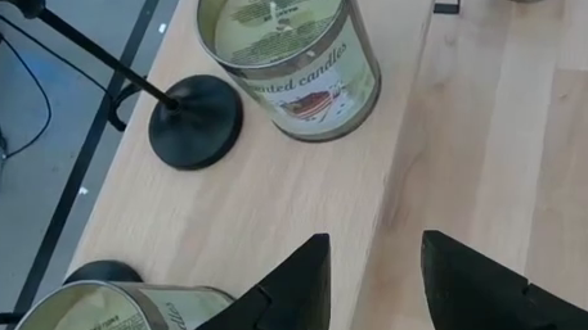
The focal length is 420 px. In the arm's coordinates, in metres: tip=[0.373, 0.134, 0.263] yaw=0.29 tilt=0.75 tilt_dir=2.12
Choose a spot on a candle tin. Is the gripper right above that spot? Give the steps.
Candle tin: pixel (288, 37)
Spot straight below the gripper: (423, 308)
Error right in the picture ≈ -0.044 m
Error up in the picture ≈ 0.113 m
Picture right, in the arm's axes = (cos(yaw), sin(yaw)) = (cos(0.29), sin(0.29)) = (0.958, 0.286)
Picture up, in the arm's axes = (-sin(yaw), cos(yaw)) = (-0.286, 0.958)
Move = error right * picture right + error up * picture up = -0.044 * (0.958, 0.286) + 0.113 * (-0.286, 0.958) = (-0.074, 0.096) m
New position = tip + move = (0.373, 0.134) + (-0.074, 0.096) = (0.299, 0.230) m
Distance to move = sqrt((-0.074)^2 + 0.096^2) = 0.121 m
Lined up (within 0.02 m)? 0.121 >= 0.02, so no
